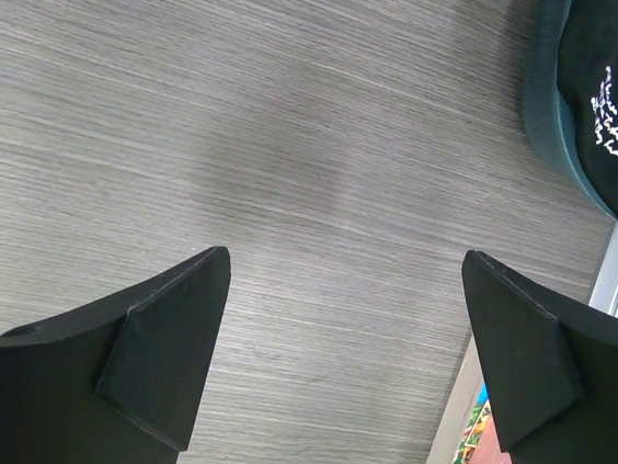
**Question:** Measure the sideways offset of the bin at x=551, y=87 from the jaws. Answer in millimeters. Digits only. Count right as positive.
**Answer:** 99

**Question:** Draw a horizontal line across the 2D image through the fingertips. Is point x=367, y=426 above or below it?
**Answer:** below

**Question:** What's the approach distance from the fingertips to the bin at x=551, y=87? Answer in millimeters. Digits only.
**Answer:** 96

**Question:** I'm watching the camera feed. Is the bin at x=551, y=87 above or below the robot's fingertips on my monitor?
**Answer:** above

